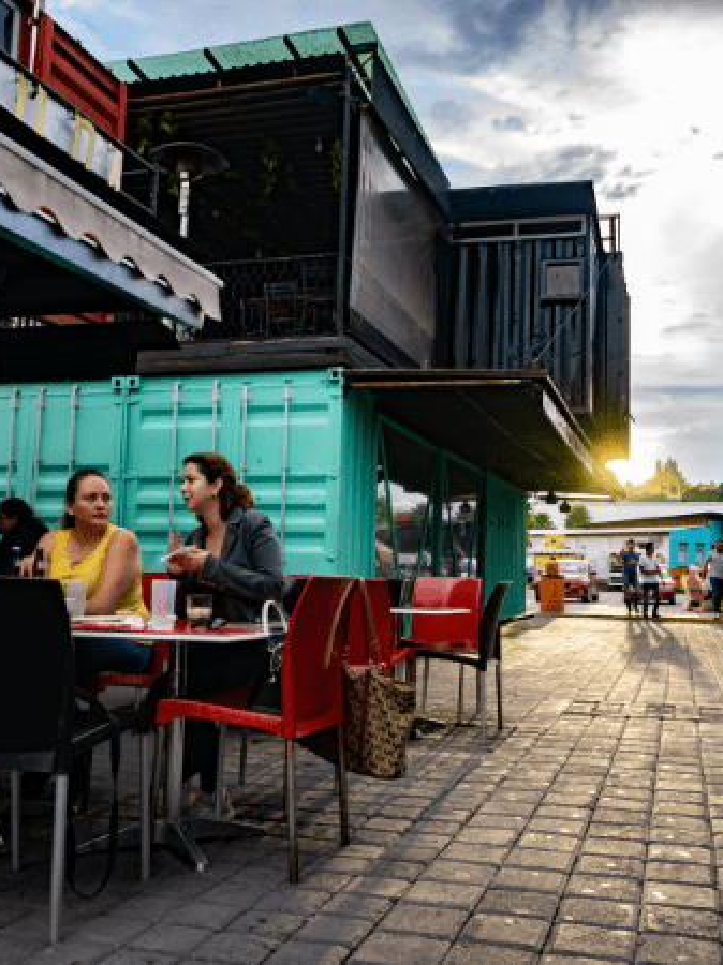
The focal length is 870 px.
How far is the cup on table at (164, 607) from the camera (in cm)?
333.2
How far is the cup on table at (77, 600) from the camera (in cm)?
339.5
